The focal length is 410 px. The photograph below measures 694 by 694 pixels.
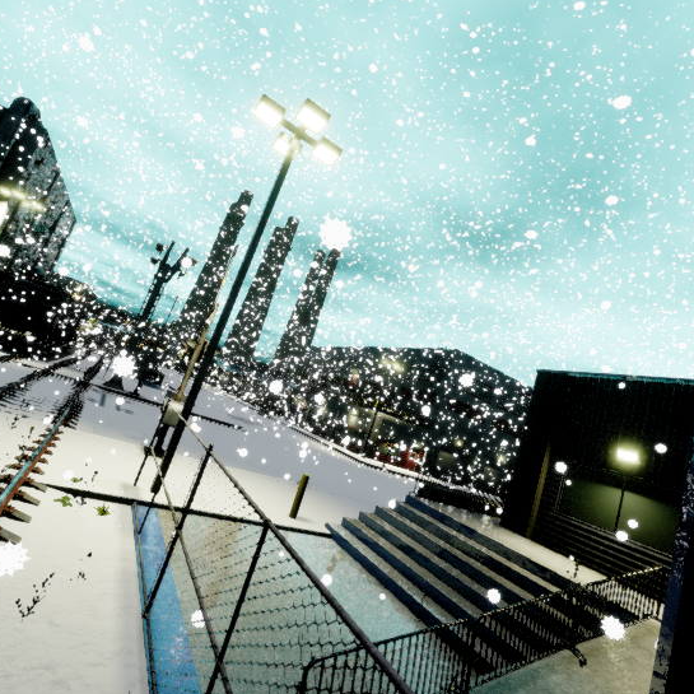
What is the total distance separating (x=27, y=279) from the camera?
27.3m

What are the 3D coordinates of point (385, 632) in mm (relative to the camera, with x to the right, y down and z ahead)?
(627, 4681, 6723)

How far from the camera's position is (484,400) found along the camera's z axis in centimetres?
5078

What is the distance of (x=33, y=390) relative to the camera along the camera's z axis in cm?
1733

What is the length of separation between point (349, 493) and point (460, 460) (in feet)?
110

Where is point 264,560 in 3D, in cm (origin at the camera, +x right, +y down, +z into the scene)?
(-160, 414, 791)

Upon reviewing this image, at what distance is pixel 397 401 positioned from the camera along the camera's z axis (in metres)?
53.9

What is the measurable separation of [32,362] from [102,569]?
2649cm

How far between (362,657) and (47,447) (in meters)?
8.79

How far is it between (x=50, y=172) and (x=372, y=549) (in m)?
38.9

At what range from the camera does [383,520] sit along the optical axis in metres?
11.6

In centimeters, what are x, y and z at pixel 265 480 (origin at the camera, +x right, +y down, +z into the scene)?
(-291, 477, 1458)

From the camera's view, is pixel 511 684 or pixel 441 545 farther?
pixel 441 545

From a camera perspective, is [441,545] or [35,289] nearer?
[441,545]

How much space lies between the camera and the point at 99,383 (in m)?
27.0

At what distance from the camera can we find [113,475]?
9532mm

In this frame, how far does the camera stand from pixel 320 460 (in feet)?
94.2

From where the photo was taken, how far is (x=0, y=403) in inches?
514

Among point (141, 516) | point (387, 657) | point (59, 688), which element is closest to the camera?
point (59, 688)

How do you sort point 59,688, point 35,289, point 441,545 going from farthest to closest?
point 35,289
point 441,545
point 59,688

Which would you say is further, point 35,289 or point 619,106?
point 35,289

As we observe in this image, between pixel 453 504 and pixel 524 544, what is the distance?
3192mm

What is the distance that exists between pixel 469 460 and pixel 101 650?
4967cm
